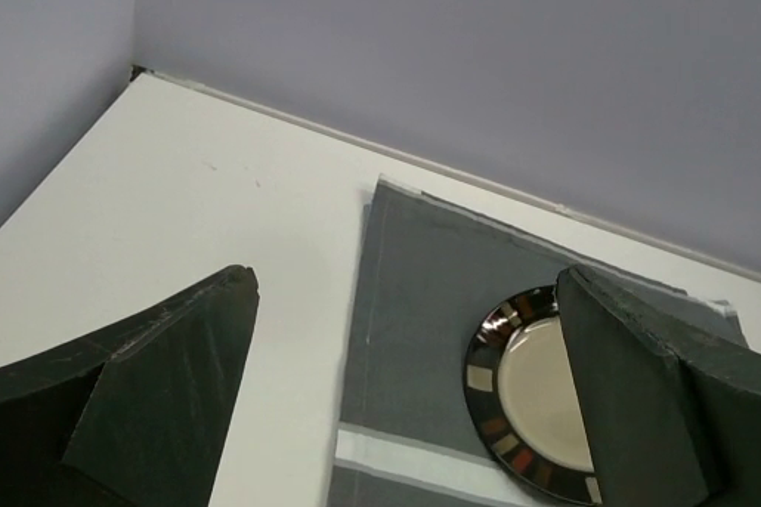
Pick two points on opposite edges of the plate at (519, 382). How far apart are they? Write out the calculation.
Real size ≈ 18.9 cm
Edges: (501, 303), (542, 490)
Apparent size = √((542 - 501)² + (490 - 303)²) = 191 px
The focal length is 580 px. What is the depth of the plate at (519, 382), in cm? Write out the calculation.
Distance = focal length · real size / apparent size = 580 · 18.9 / 191 = 57.4 cm
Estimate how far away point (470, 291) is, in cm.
63.0
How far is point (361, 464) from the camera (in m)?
0.445
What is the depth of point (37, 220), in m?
0.499
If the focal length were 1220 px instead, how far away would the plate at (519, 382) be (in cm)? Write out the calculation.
Distance = focal length · real size / apparent size = 1220 · 18.9 / 191 = 120.7 cm
